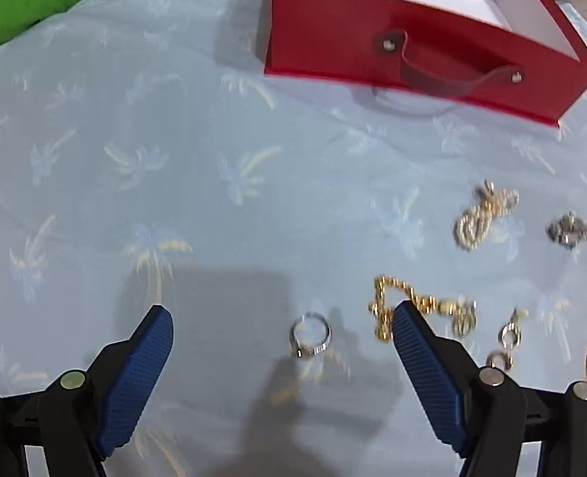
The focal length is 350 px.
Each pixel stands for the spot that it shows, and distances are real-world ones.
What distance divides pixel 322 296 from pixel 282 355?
3.9 cm

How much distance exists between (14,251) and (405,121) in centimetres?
31.0

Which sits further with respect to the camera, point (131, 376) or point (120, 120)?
point (120, 120)

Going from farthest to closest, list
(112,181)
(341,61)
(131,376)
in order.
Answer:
1. (341,61)
2. (112,181)
3. (131,376)

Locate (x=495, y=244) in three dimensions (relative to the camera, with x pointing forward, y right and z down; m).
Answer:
(0.218, 0.141, 0.007)

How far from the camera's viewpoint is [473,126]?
0.28 metres

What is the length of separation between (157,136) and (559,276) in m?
0.32

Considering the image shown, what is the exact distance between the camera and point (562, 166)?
0.886 feet

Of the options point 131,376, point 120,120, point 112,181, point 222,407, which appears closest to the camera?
point 131,376

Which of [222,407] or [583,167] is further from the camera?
[583,167]

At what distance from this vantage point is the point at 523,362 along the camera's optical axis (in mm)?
178

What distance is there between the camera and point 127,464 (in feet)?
0.45

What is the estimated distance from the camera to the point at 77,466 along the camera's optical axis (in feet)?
0.15

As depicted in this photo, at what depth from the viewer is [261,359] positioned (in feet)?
0.56

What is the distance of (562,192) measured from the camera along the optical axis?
252 millimetres

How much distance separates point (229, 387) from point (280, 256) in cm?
7.9

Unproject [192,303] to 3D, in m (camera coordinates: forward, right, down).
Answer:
(0.183, -0.054, 0.035)

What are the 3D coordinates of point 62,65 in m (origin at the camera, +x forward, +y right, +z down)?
(0.279, -0.241, -0.177)

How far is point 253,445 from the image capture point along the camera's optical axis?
150 millimetres

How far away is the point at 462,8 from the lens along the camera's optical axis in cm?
36.0

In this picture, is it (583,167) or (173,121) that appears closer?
(173,121)

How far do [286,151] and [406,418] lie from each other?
0.18 meters

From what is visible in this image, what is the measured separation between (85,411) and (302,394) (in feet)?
0.39
